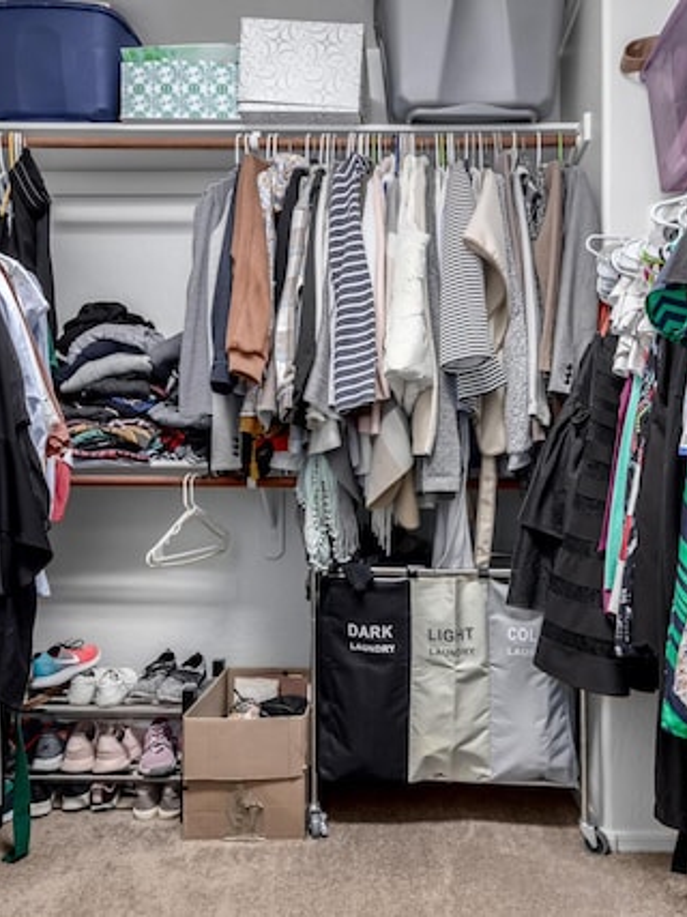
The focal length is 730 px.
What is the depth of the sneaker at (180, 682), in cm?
219.7
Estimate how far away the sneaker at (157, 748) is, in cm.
207.3
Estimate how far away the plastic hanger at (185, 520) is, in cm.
222.1
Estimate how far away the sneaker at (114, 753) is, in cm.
210.5
